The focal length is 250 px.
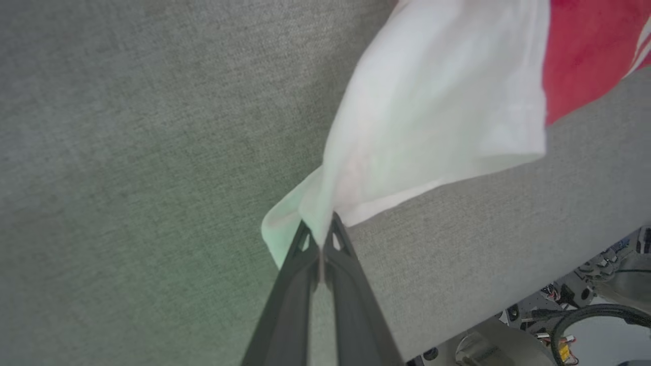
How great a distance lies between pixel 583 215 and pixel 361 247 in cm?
17.4

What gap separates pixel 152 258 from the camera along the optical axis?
0.375ft

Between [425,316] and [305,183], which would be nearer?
[305,183]

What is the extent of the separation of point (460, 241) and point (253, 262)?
0.403 ft

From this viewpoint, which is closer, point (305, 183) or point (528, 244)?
point (305, 183)

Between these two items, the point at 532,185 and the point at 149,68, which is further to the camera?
the point at 532,185

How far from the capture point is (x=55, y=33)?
0.10m

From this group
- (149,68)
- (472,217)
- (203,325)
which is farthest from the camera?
(472,217)

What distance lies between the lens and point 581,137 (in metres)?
0.15

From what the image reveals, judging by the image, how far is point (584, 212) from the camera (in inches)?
6.75

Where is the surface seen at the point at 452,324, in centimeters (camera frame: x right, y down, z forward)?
(9.0, 10.2, 16.9)

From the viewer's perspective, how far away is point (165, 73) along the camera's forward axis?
0.341 feet

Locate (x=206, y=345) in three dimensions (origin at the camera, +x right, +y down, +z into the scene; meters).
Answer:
(-0.061, 0.089, 0.128)

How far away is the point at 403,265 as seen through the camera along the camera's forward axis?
0.15 m

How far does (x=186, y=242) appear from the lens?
0.12m

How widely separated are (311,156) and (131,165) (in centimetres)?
7.9

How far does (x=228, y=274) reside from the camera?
0.12 m

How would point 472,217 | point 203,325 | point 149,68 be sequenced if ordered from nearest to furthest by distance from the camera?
1. point 149,68
2. point 203,325
3. point 472,217

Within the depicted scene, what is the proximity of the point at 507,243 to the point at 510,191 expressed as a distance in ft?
0.12

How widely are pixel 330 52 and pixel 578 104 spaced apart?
15.9 cm

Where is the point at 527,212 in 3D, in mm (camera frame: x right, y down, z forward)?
(134, 23, 159)

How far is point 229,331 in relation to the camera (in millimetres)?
129

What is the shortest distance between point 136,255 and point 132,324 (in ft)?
0.12
